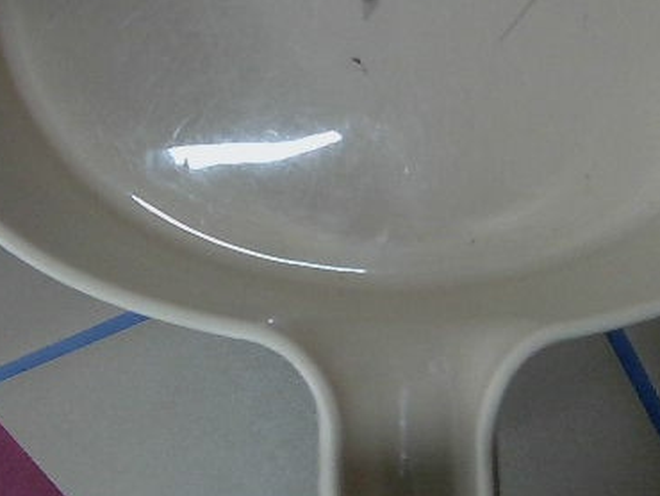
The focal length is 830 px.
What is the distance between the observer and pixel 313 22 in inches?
7.79

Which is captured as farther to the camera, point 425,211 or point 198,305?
point 425,211

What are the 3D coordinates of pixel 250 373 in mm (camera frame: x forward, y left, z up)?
(525, 49, -78)

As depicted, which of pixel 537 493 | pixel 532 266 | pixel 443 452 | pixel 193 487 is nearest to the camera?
pixel 443 452

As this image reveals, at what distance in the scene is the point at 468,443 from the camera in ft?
0.497

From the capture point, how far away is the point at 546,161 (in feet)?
0.653

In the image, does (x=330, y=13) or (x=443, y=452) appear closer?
(x=443, y=452)

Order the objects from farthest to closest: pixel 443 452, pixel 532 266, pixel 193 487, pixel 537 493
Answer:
pixel 193 487 → pixel 537 493 → pixel 532 266 → pixel 443 452

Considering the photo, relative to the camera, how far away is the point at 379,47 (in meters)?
0.198

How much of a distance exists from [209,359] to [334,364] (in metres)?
0.378

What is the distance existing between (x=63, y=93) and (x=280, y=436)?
1.270ft

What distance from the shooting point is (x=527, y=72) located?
0.200 metres

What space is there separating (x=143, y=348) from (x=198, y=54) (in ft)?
1.185

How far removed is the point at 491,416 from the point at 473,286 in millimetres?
36

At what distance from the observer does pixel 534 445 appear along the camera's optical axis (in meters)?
0.508

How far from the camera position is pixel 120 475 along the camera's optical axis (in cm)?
59.8

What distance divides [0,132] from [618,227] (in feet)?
0.467

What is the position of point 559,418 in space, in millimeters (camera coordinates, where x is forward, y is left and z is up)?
(494, -135, -100)

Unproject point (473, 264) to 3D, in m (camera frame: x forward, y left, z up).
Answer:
(0.190, -0.033, -0.004)

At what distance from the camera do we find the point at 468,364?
0.158 meters

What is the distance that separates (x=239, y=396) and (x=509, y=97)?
1.233ft

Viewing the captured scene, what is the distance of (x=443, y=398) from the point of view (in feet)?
0.510
